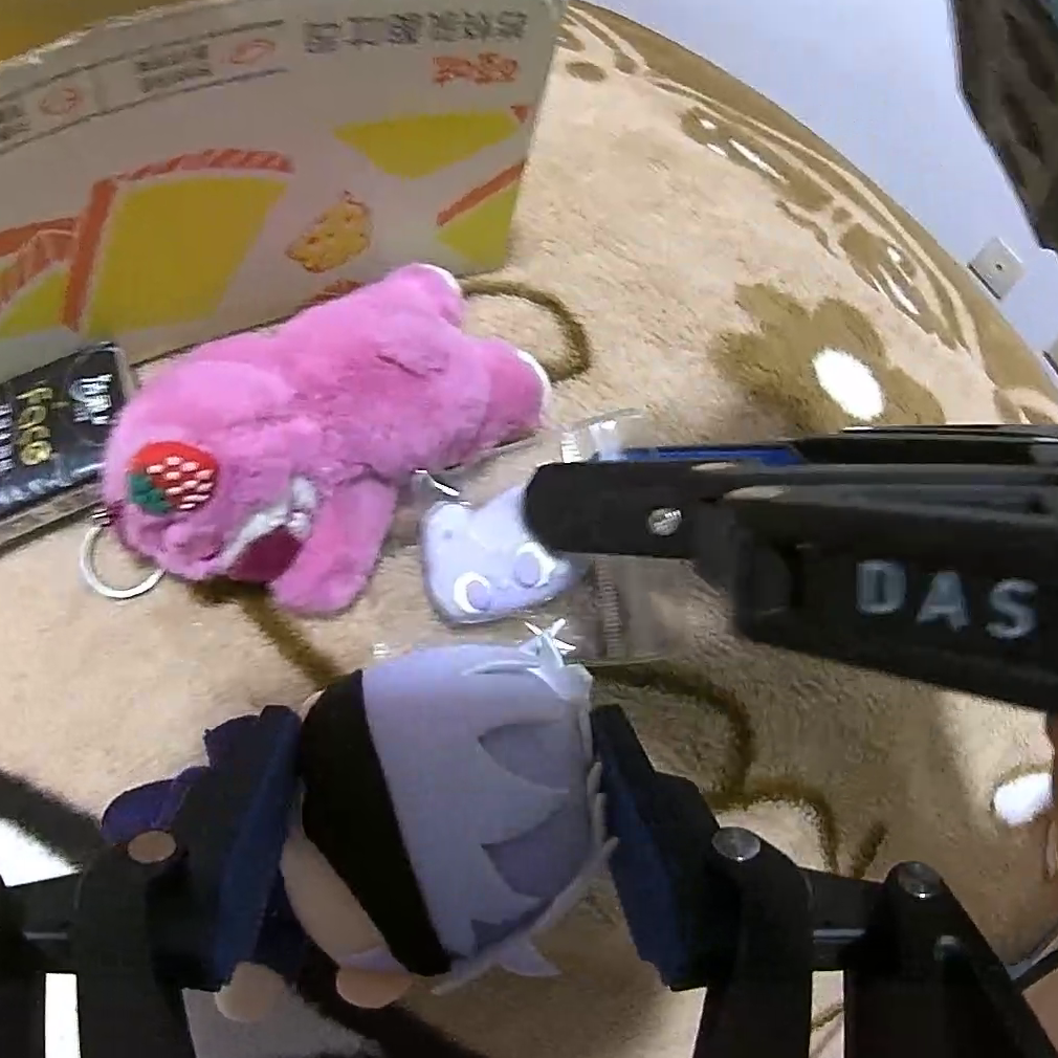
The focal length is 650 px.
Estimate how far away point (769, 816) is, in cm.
16.2
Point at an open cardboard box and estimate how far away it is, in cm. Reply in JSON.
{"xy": [117, 145], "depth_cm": 11.4}
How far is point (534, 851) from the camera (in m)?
0.092
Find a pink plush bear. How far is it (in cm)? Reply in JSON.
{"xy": [327, 438], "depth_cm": 14.1}
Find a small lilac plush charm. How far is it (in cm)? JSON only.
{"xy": [494, 569], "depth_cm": 16.2}
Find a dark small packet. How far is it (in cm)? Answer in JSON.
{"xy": [34, 448], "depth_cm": 14.9}
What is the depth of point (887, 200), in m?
0.351
